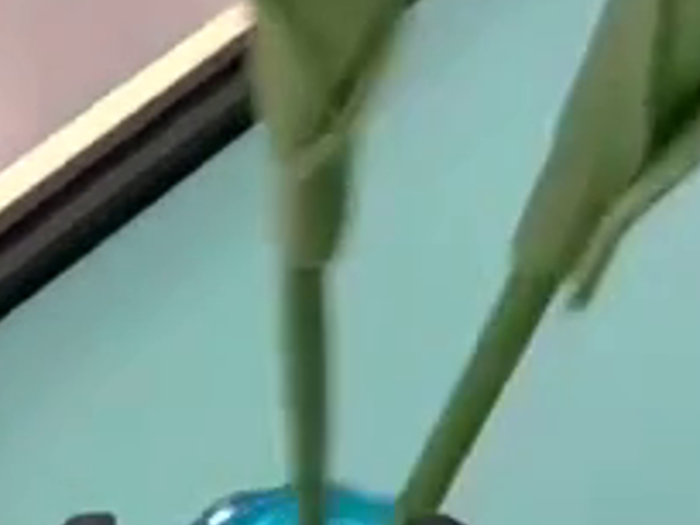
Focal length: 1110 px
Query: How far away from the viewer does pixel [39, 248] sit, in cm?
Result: 31.0cm
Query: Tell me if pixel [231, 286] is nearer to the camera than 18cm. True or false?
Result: false
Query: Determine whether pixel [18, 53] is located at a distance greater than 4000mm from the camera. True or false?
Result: false
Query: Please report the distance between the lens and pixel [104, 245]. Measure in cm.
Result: 32.8cm
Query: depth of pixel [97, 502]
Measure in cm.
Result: 28.2cm
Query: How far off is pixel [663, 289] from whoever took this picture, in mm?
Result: 335mm
